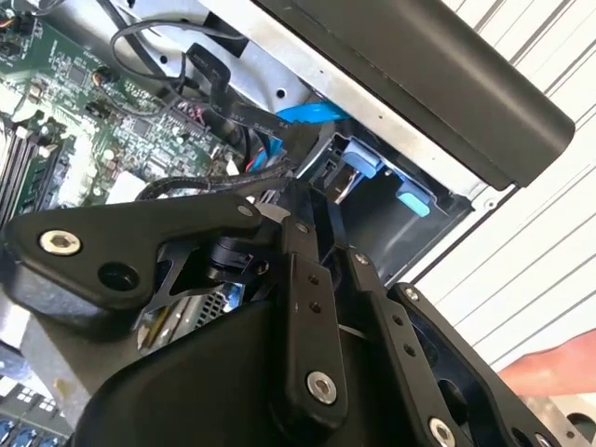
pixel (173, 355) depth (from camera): 6.6 cm
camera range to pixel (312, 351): 7.2 cm
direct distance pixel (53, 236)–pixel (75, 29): 29.1 cm
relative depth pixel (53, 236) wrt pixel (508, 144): -7.4 cm
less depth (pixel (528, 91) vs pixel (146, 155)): pixel (528, 91)
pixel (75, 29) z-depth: 28.3 cm
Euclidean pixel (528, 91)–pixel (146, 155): 27.9 cm
